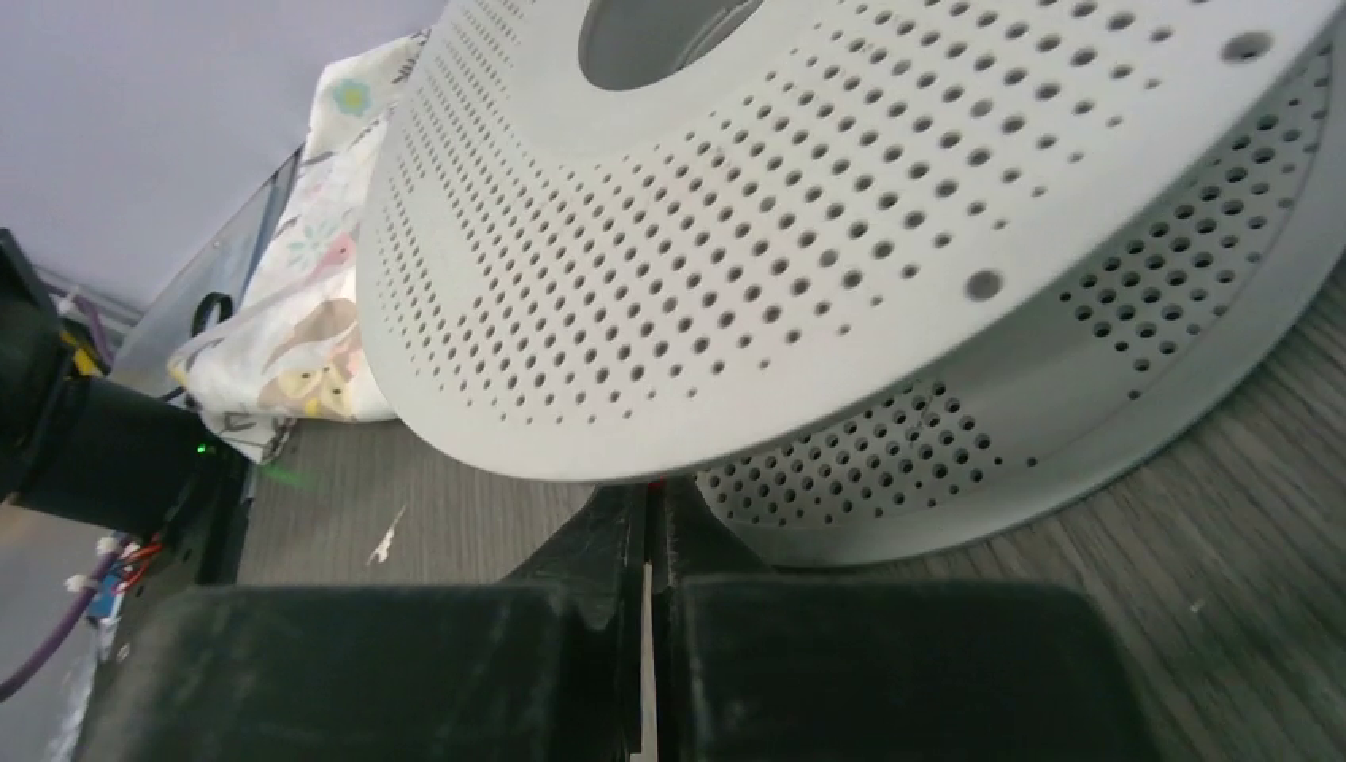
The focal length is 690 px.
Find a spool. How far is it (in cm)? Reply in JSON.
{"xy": [761, 254], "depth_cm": 8.5}
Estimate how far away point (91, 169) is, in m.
0.516
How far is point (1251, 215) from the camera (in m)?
0.114
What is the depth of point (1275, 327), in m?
0.105
